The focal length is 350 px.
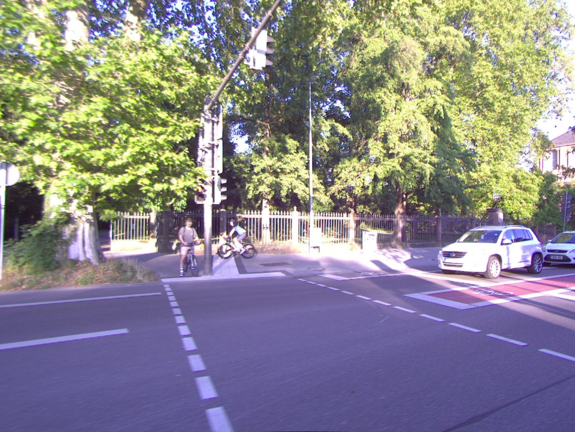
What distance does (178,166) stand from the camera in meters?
11.7

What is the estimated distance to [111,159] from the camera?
8903 mm

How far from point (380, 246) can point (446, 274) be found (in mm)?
9279

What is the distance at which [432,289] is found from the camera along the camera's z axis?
841 centimetres

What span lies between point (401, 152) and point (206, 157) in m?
12.8

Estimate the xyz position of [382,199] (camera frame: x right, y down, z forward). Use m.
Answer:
(10.36, -1.71, 37.80)

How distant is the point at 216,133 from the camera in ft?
39.2

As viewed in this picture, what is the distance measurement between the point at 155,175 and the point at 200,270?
340 centimetres

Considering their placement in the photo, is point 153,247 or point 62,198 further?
point 153,247

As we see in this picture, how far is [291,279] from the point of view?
10.6m

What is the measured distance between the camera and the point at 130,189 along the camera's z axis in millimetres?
12487

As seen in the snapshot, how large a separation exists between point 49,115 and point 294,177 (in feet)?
37.4

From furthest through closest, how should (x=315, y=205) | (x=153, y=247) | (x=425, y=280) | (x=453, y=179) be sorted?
1. (x=315, y=205)
2. (x=453, y=179)
3. (x=153, y=247)
4. (x=425, y=280)

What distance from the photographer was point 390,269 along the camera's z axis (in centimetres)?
1285

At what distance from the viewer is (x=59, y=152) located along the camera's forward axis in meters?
8.71

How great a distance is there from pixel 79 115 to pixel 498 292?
10315 mm

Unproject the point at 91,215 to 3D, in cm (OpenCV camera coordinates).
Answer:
(-594, -3, 1113)

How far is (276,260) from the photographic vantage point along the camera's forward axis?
1481cm

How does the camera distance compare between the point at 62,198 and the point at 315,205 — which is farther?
the point at 315,205

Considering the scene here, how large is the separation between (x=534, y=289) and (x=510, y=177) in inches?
972

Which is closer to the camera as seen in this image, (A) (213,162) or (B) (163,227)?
(A) (213,162)

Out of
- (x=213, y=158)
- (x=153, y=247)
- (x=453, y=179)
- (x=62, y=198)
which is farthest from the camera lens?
(x=453, y=179)

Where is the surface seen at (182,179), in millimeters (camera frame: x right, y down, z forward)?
(-3112, -1051, 10739)
